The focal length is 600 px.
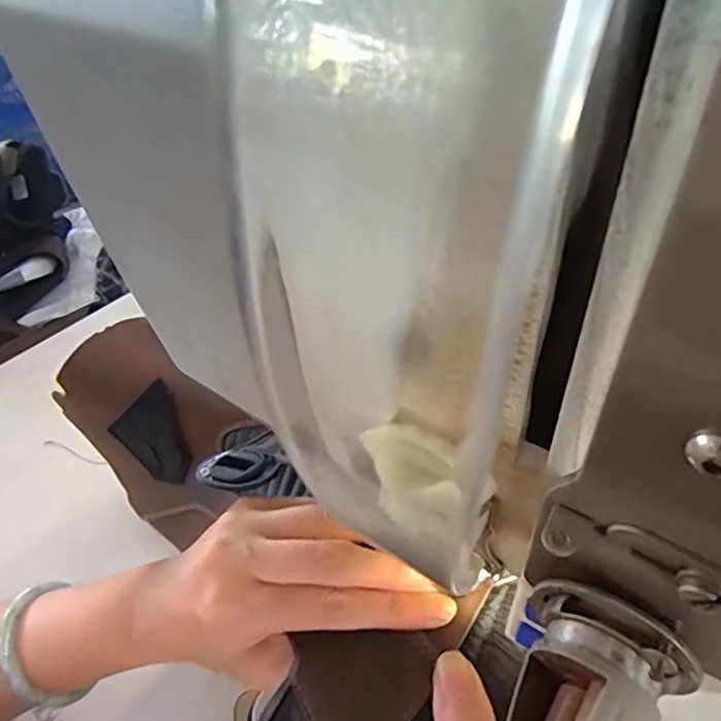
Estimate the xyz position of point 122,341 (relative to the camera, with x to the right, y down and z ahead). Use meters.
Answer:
(-0.142, -0.011, 0.358)

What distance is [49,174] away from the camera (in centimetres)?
101.0

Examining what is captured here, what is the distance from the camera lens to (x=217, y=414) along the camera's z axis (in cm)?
39.1

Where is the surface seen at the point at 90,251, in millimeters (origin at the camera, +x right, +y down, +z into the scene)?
(-442, -177, 982)

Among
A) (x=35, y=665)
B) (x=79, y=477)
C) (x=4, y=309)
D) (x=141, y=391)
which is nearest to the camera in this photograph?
(x=35, y=665)

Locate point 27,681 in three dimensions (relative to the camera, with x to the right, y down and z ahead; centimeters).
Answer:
(-16.0, 15.4, 28.8)

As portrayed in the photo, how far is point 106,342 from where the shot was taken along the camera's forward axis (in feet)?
1.175

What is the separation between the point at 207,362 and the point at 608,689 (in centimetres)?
11.2

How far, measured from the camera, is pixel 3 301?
0.909m

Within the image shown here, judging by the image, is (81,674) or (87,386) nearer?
(81,674)

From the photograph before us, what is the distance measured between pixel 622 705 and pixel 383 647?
0.151m

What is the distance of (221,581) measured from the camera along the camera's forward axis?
22.8 centimetres

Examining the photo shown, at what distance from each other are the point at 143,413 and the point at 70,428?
0.832ft

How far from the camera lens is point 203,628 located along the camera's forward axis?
23.4 cm

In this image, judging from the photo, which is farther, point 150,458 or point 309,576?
point 150,458

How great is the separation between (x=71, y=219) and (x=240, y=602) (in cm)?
107.2

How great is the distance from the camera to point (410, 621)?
0.231 m

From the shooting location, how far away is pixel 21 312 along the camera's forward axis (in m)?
0.921

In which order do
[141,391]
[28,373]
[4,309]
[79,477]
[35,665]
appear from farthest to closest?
[4,309], [28,373], [79,477], [141,391], [35,665]

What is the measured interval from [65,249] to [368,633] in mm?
929

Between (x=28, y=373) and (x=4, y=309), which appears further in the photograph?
(x=4, y=309)

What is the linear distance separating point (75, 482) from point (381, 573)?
1.337ft

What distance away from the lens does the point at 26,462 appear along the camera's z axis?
0.555 metres
